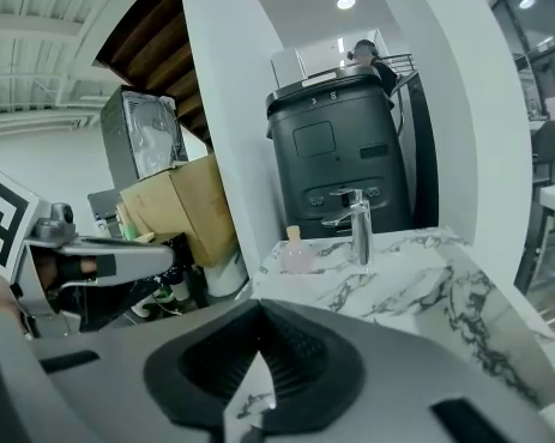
Identify whichever of point x=357, y=175 and the bottle near x=295, y=255 lies farther from the camera.
point x=357, y=175
From the camera, how far is point x=176, y=235?
659 mm
Judging from the image, how far is point x=106, y=140 from the bottle near x=295, y=255?
1794 mm
Compared to point x=341, y=286, how much farther from the lens is point x=155, y=199?
267 mm
Judging from the image, how far is point x=357, y=175 from point x=155, y=199?
828 mm
